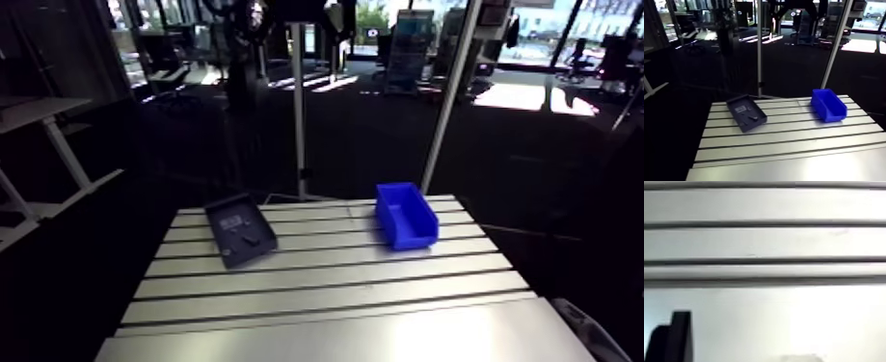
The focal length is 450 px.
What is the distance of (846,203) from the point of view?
55.0cm

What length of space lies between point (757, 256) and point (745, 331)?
10.4cm

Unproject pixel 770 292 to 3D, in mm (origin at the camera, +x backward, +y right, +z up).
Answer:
(-579, 7, -28)

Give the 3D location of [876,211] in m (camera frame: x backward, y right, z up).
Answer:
(-0.558, 0.143, 0.076)

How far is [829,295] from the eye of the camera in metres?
0.587

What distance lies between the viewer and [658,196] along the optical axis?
525mm

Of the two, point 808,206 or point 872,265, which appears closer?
point 808,206

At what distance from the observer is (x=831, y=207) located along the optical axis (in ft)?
1.808

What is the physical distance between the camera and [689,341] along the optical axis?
14.7 centimetres

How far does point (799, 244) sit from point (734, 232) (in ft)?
0.275

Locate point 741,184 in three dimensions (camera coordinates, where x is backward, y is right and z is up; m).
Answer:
(-0.538, -0.028, 0.106)

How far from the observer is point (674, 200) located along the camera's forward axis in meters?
0.529

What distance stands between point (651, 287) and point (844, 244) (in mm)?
255

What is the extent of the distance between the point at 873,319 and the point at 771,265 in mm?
166

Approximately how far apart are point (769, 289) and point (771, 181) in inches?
5.46

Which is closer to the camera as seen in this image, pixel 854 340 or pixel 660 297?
pixel 660 297

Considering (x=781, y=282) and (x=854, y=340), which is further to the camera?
(x=854, y=340)

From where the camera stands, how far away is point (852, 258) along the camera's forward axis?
0.585 m

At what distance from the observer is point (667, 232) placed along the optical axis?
546 millimetres

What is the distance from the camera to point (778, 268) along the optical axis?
580 millimetres

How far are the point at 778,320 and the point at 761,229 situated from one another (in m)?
0.128
